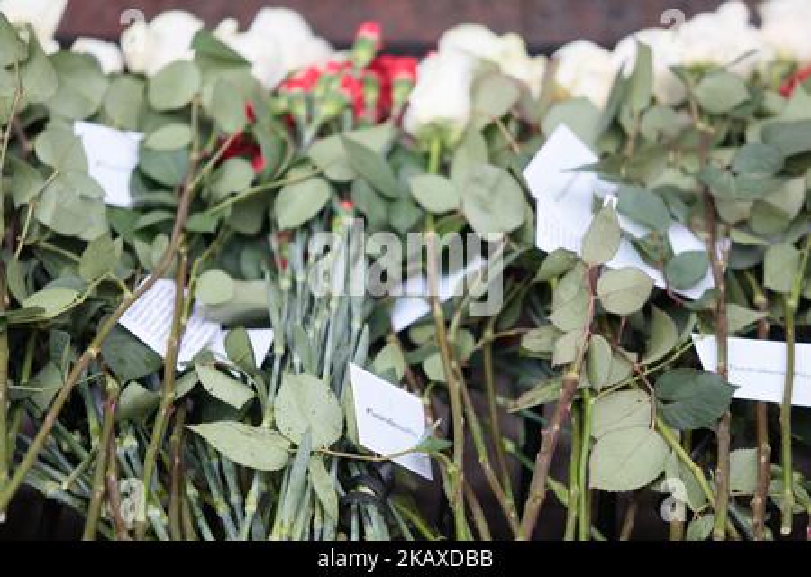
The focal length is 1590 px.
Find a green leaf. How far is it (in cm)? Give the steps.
Location: (246, 444)
Edges: (190, 426), (289, 457)
Size in the image = sqrt((289 - 190)^2 + (457 - 426)^2) = 104 px
Actual size: about 6.7 cm
Depth = focal length * actual size / size in the image = 1590 * 6.7 / 104 = 102.4 cm
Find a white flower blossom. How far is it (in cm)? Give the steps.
Location: (101, 53)
Edges: (76, 40), (123, 65)
Size in the image = sqrt((123 - 76)^2 + (65 - 40)^2) = 53 px
Actual size: about 4.4 cm
Depth = focal length * actual size / size in the image = 1590 * 4.4 / 53 = 132.0 cm
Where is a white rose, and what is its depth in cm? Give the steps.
Location: (274, 44)
Edges: (215, 35), (332, 53)
Size in the image = sqrt((332 - 215)^2 + (53 - 35)^2) = 118 px
Actual size: about 10.1 cm
Depth = focal length * actual size / size in the image = 1590 * 10.1 / 118 = 136.1 cm
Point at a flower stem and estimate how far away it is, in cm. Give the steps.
Location: (453, 393)
Edges: (431, 231), (464, 538)
Size in the image = sqrt((464 - 431)^2 + (538 - 231)^2) = 309 px
Actual size: about 20.5 cm
Depth = focal length * actual size / size in the image = 1590 * 20.5 / 309 = 105.5 cm
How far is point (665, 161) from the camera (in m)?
1.265
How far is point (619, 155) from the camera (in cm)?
125.5
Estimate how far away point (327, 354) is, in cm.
113.2
